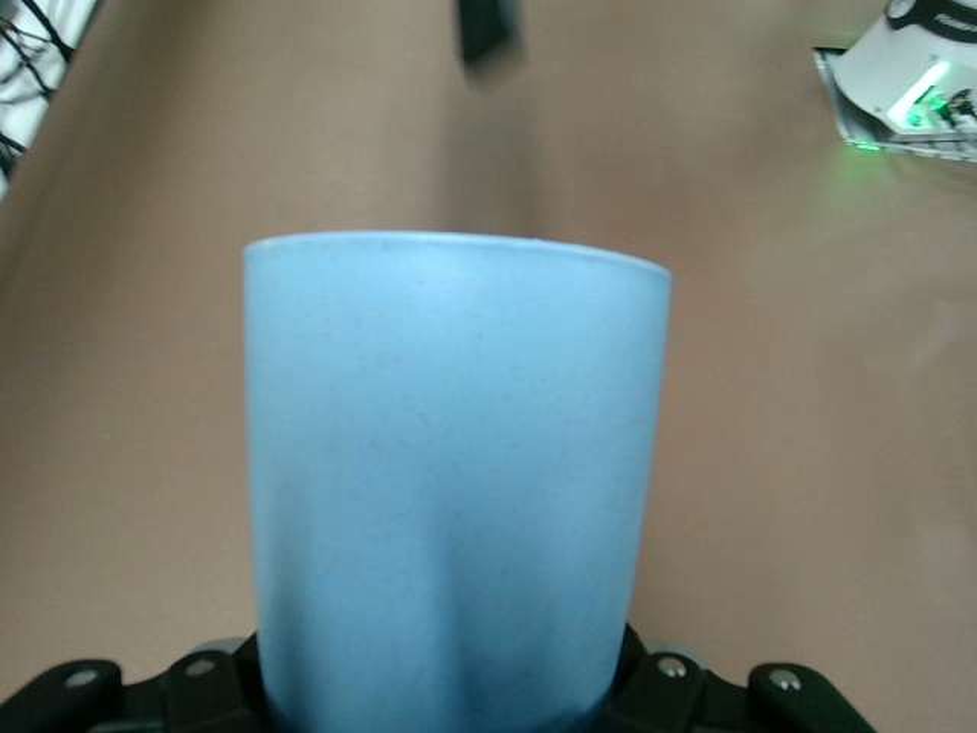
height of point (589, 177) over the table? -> 0.0cm
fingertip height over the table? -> 29.8cm
